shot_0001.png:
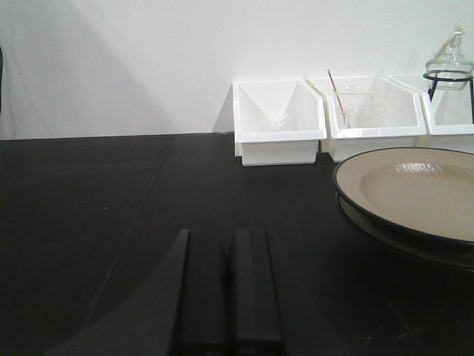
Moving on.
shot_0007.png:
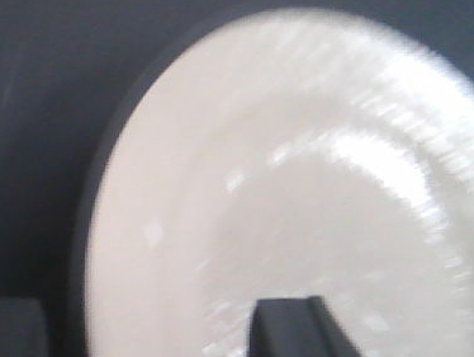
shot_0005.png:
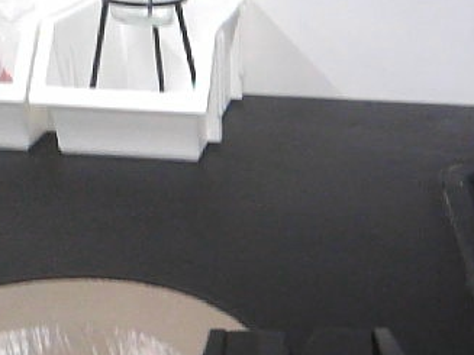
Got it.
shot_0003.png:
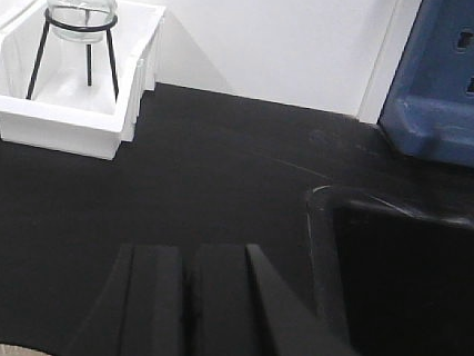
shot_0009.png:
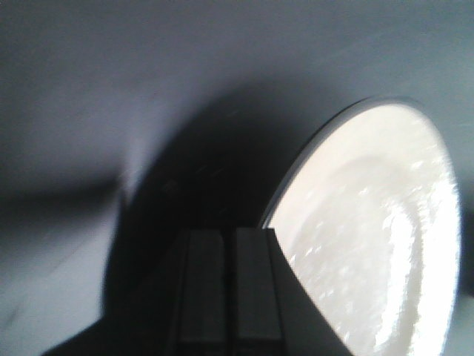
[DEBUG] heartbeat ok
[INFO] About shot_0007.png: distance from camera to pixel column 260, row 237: 8.7 inches
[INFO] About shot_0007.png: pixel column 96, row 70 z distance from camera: 10.3 inches
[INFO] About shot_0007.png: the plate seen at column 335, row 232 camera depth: 9.5 inches
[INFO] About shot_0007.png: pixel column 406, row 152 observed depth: 10.5 inches
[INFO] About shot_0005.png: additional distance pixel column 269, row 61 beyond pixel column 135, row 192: 9.1 inches
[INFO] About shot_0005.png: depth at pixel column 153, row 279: 18.7 inches
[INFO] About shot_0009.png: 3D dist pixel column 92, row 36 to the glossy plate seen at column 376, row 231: 7.7 inches
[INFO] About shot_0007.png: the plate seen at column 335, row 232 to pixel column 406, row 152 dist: 2.0 inches
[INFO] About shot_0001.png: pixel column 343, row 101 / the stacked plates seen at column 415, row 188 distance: 14.1 inches
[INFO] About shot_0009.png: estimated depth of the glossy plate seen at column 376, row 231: 9.1 inches
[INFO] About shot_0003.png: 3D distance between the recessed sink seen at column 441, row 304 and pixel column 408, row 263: 3.0 inches
